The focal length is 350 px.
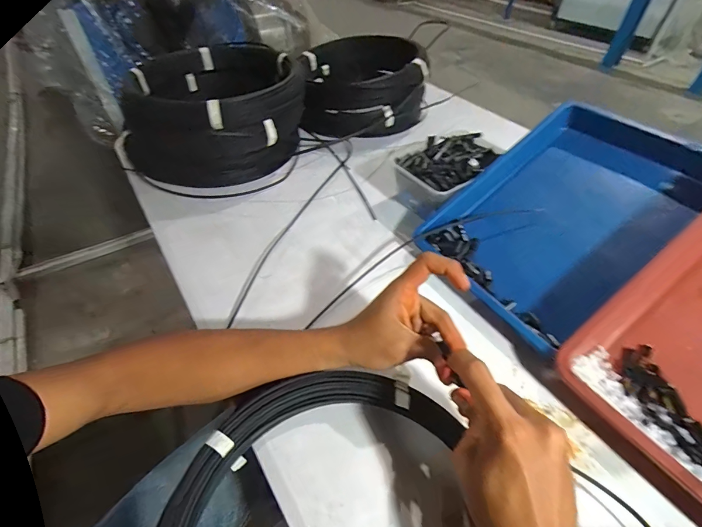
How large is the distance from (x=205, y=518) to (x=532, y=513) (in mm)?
411

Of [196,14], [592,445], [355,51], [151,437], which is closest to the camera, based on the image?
[592,445]

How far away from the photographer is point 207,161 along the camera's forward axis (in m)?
0.578

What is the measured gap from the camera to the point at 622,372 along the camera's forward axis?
0.368 meters

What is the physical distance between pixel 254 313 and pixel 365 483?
0.220 metres

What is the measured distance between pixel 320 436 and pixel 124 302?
4.709ft

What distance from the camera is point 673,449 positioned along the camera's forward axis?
0.322 m

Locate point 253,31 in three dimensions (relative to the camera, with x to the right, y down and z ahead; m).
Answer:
(-0.368, -0.870, 1.321)

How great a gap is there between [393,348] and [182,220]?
0.410 metres

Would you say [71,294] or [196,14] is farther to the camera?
[71,294]

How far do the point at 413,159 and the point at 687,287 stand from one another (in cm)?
37.1

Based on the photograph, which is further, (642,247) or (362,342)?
(642,247)

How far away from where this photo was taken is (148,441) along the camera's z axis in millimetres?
950

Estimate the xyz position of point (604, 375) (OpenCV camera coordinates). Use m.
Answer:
(0.264, 0.117, 0.367)

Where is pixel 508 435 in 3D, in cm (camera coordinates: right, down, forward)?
(9.7, 10.6, 21.7)

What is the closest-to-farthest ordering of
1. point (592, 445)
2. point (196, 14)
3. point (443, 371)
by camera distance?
point (443, 371) < point (592, 445) < point (196, 14)

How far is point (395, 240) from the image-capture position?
1.729 feet

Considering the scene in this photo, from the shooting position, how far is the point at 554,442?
22.0 cm

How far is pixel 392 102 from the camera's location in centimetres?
66.8

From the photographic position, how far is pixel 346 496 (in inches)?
11.77

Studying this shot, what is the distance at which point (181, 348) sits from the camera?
0.325 meters

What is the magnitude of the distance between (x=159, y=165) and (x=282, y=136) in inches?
9.12

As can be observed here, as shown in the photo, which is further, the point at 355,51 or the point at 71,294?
the point at 71,294
